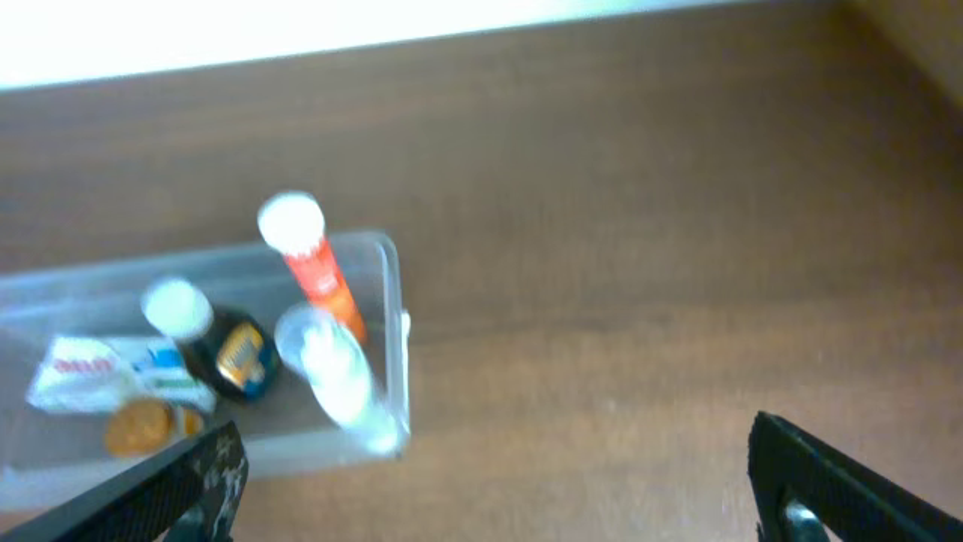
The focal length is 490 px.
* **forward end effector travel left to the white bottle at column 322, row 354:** 13cm
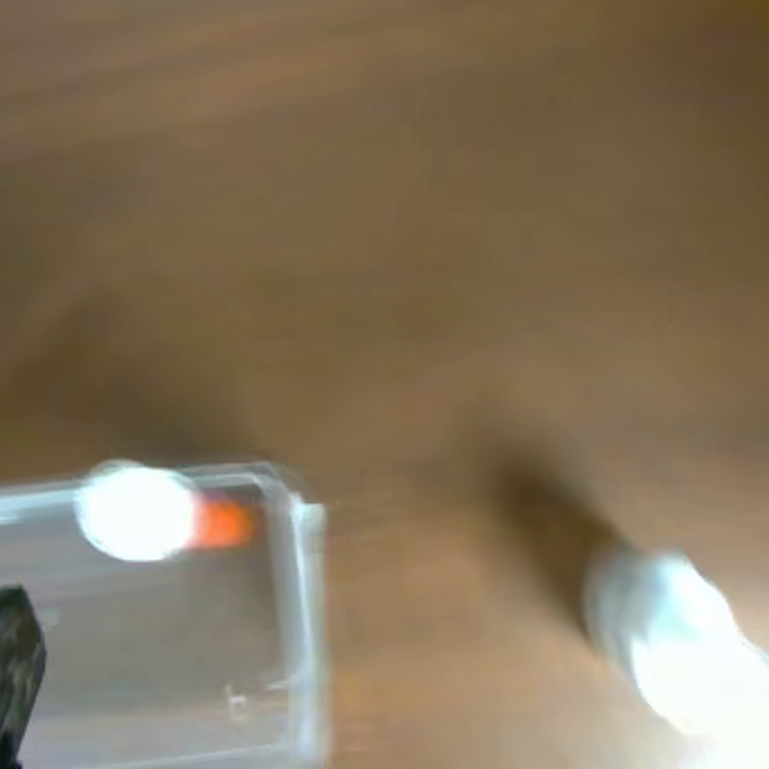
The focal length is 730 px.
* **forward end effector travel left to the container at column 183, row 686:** 21cm
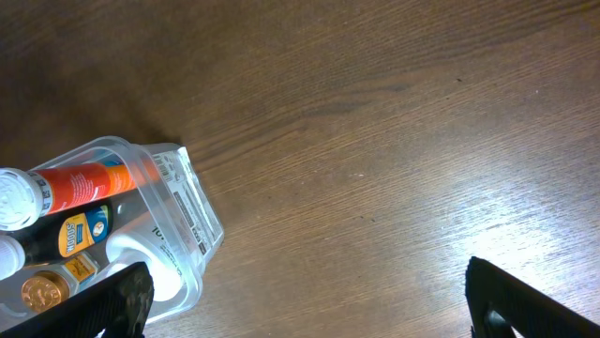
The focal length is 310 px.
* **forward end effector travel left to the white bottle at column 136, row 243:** 10cm
